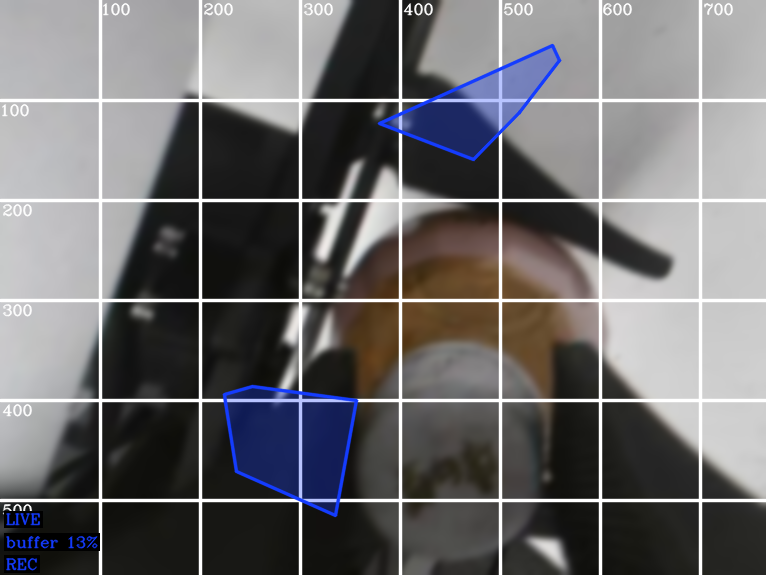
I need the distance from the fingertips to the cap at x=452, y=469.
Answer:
1.7 centimeters
